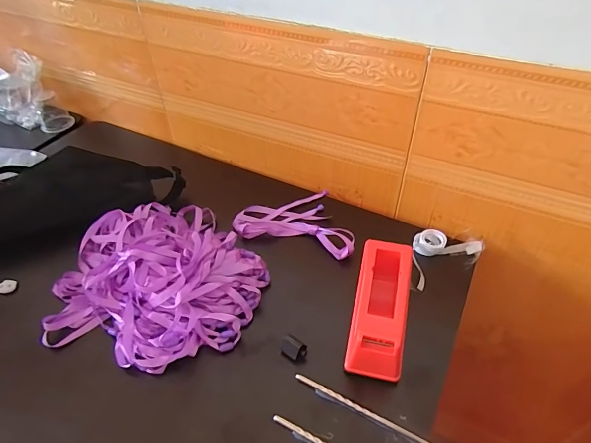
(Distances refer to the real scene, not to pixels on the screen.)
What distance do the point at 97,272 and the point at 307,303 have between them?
0.889 feet

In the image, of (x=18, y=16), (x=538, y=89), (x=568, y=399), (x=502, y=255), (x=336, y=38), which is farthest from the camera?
(x=18, y=16)

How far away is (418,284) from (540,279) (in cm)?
23.5

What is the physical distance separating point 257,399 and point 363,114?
393 mm

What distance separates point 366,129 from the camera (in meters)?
0.572

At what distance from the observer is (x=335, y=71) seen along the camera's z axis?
0.536 meters

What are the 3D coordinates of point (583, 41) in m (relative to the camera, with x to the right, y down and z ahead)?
(0.296, -0.185, 0.399)

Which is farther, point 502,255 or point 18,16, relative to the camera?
point 18,16

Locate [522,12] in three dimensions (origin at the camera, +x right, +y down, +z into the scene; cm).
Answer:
(23.8, -21.9, 40.9)

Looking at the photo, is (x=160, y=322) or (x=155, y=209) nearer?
(x=160, y=322)

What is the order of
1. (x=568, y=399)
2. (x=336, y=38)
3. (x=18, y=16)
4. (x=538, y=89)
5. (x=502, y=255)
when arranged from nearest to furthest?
(x=538, y=89) < (x=336, y=38) < (x=502, y=255) < (x=568, y=399) < (x=18, y=16)

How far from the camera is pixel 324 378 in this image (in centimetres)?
43.9

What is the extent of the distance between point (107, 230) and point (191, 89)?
0.915ft

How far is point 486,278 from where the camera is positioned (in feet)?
2.094

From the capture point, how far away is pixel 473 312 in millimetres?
690

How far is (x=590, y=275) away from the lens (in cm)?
55.9

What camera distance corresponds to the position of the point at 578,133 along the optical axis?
0.446 metres

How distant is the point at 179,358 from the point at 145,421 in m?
0.069

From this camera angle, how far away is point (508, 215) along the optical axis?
22.07 inches

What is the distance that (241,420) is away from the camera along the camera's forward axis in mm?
411

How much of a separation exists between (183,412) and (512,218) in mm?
498

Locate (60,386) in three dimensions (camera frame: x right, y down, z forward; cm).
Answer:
(-27.4, 19.3, 46.7)
